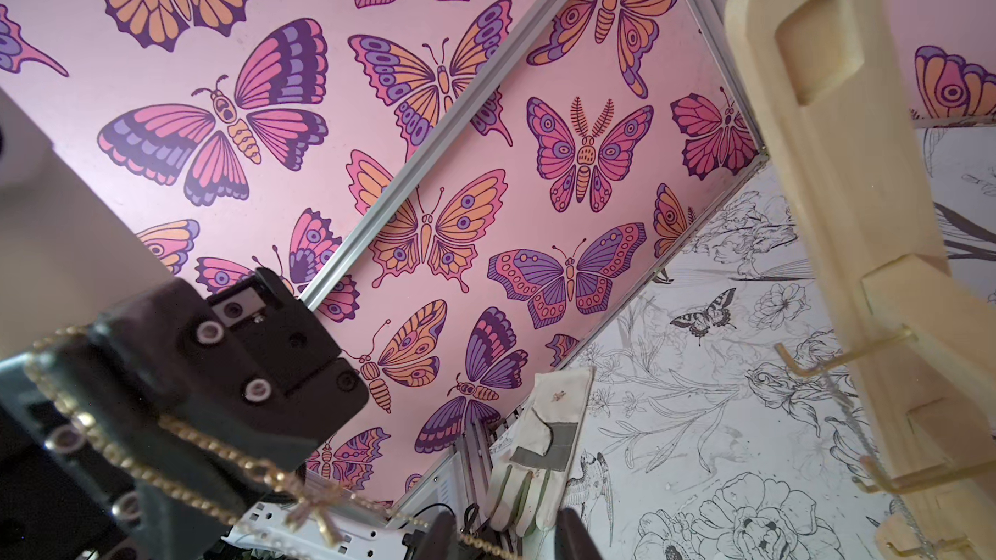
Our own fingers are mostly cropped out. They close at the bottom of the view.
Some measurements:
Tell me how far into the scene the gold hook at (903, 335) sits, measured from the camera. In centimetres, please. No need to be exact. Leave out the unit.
12
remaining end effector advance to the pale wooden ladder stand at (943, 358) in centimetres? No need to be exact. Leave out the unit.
3
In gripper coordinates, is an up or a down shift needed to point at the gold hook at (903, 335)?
up
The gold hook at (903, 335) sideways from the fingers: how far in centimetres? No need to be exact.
right: 13
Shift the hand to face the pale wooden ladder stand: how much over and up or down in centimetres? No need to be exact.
right: 13 and up: 3
